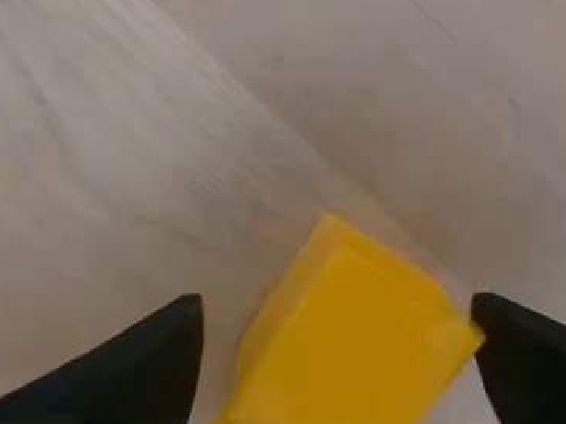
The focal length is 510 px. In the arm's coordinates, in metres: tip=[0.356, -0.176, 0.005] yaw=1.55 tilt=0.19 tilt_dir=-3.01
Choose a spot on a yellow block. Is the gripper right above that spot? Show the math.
Yellow block: pixel (345, 353)
Going straight down, the gripper lands at: (334, 312)
Error right in the picture ≈ 0.001 m
Error up in the picture ≈ 0.000 m
Picture right, in the arm's axes = (cos(yaw), sin(yaw)) = (cos(1.55), sin(1.55)) = (0.021, 1.000)
Picture up, in the arm's axes = (-sin(yaw), cos(yaw)) = (-1.000, 0.021)
Move = error right × picture right + error up × picture up = 0.001 × (0.021, 1.000) + 0.000 × (-1.000, 0.021) = (0.000, 0.001) m
New position = tip + move = (0.356, -0.176) + (0.000, 0.001) = (0.356, -0.175) m
Distance to move = √(0.000² + 0.001²) = 0.001 m
Lined up (within 0.02 m)? 0.001 < 0.02, so yes
